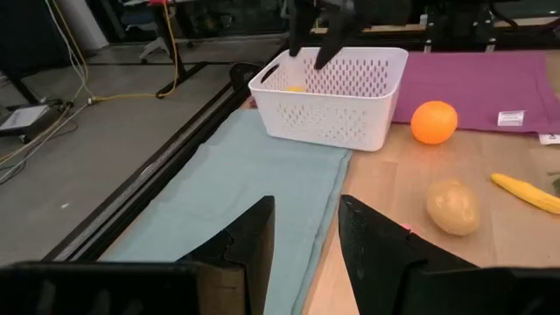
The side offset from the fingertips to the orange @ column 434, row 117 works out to 17.1 cm to the right.
